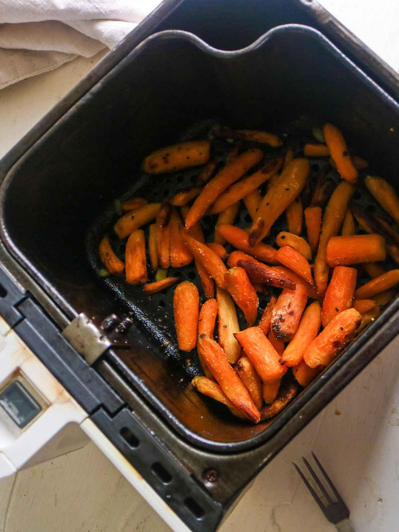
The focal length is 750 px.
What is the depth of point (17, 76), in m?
0.581
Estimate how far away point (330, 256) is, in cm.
50.3
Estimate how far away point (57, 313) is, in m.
0.456
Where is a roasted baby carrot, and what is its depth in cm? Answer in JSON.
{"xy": [331, 231], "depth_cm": 51.5}
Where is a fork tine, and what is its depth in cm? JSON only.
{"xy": [329, 480], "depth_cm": 51.2}
